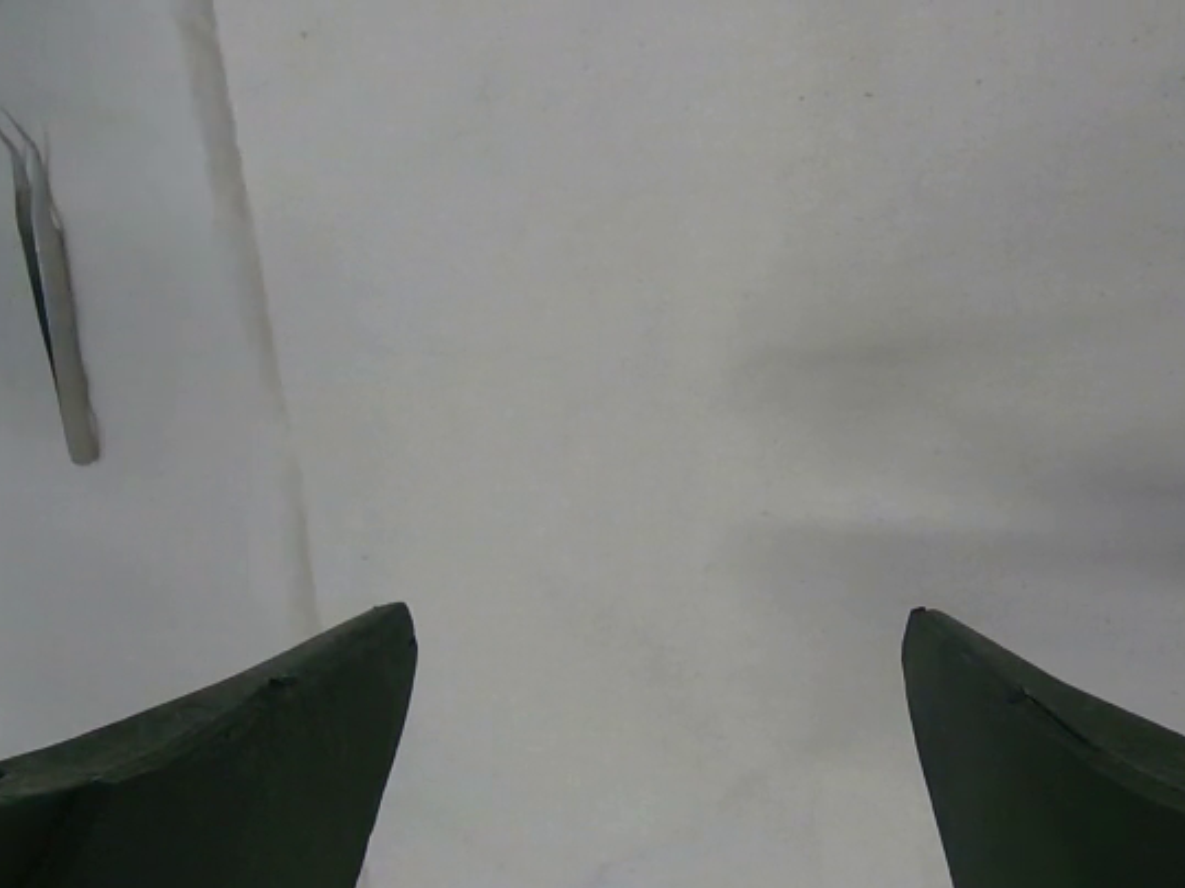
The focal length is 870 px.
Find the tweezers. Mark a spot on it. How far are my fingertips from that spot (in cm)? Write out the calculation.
Where the fingertips would meet: pixel (655, 630), depth ≈ 14.9 cm
Tweezers: pixel (36, 209), depth ≈ 29.7 cm
Forward = object depth − fingertip depth = 29.7 − 14.9 = 14.8 cm
Right of the fingertips ≈ -22.1 cm
Down from the fingertips ≈ -12.7 cm
Total distance = √(forward² + right² + down²) = √(14.8² + (-22.1)² + (-12.7)²) = 29.5 cm
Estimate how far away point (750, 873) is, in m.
0.254
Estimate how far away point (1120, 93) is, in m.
0.170
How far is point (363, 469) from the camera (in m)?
0.271
